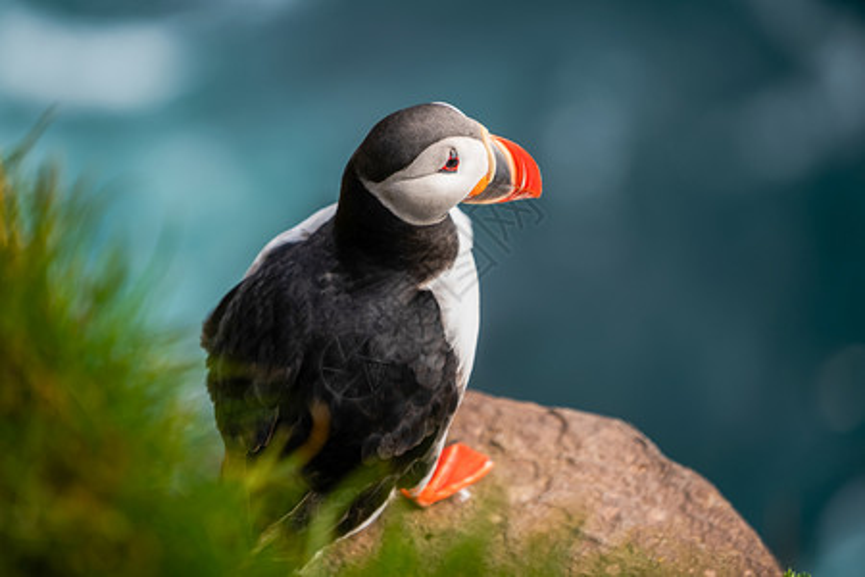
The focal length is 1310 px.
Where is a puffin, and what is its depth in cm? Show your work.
Pixel: (364, 326)
Edge pixels: (279, 533), (452, 106)
Apparent size = √((452 - 279)² + (533 - 106)²) = 461 px
True size ≈ 21.5 cm
Distance from the camera = focal length × true size / apparent size = 1310 × 21.5 / 461 = 61.1 cm
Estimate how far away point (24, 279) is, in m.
0.41
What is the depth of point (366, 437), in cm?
61.0
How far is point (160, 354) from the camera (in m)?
0.42
